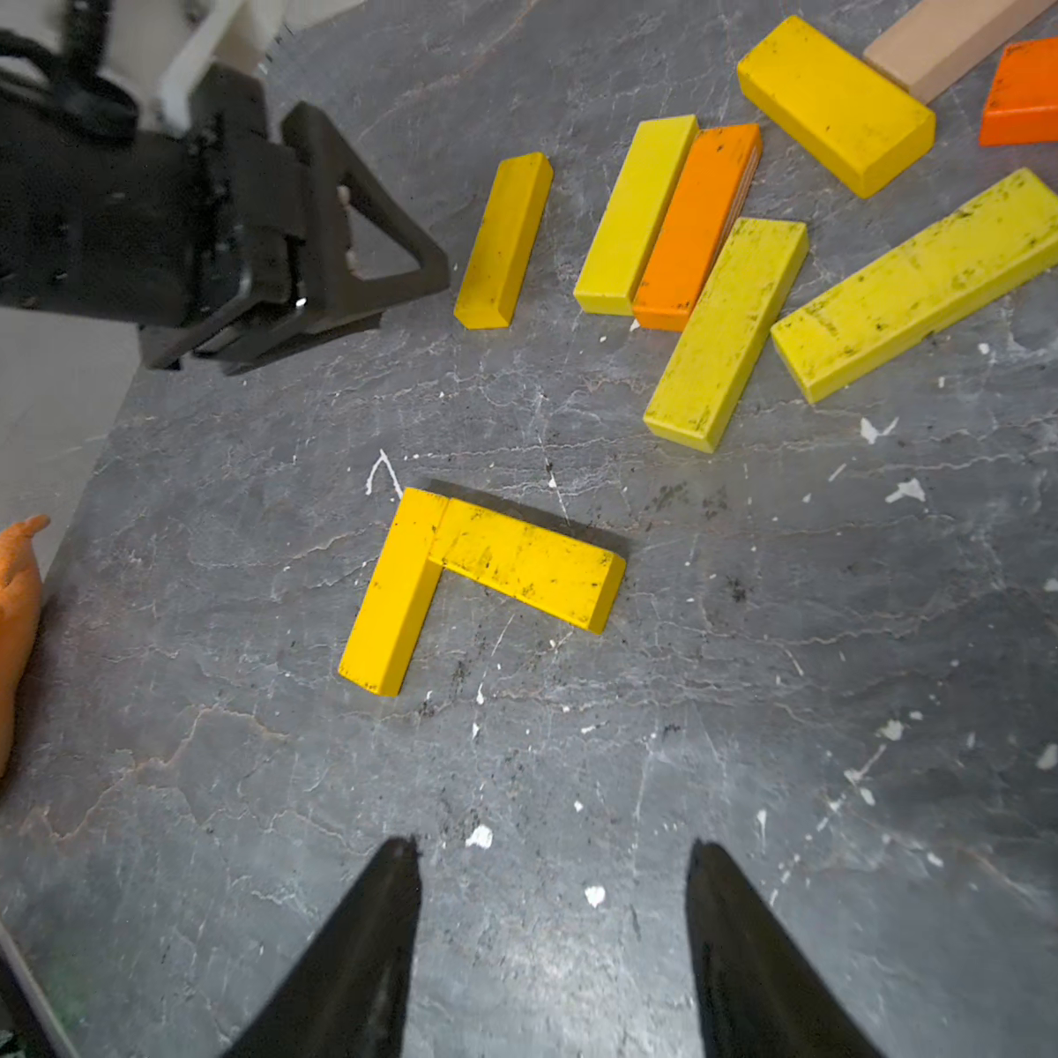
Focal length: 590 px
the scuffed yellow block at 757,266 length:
0.09 meters
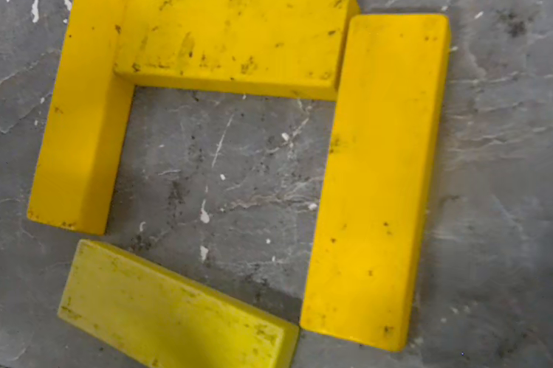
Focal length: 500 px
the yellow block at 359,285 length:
0.09 meters
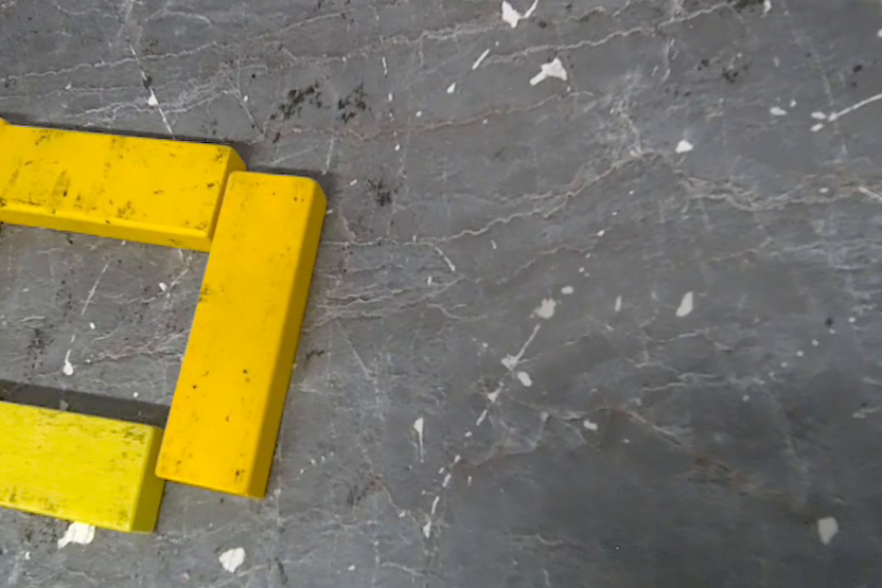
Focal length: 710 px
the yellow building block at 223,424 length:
0.09 meters
